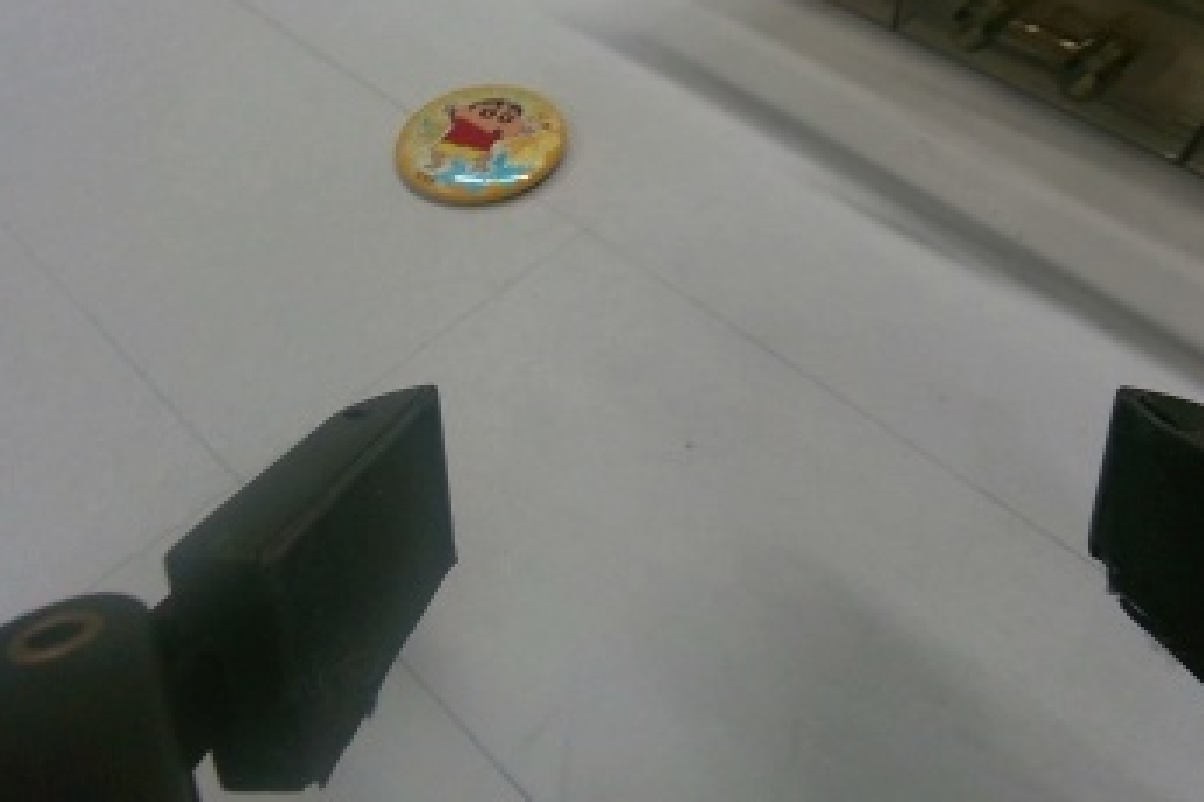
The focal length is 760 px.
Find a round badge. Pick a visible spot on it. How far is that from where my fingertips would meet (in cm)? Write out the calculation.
Where the fingertips would meet: pixel (762, 425), depth ≈ 11.2 cm
Round badge: pixel (477, 148), depth ≈ 19.2 cm
Forward = object depth - fingertip depth = 19.2 - 11.2 = 8.0 cm
Right of the fingertips ≈ -6.6 cm
Down from the fingertips ≈ -6.5 cm
Straight-line distance = sqrt(forward^2 + right^2 + down^2) = sqrt(8.0^2 + (-6.6)^2 + (-6.5)^2) = 12.2 cm
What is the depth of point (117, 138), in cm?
19.9
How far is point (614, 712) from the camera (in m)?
0.124
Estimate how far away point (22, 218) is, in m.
0.182
